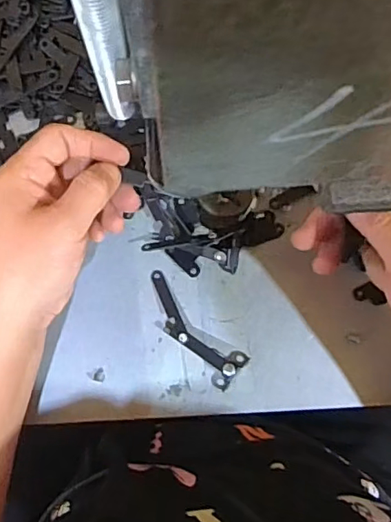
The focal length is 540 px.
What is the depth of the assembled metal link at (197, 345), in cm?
36.3
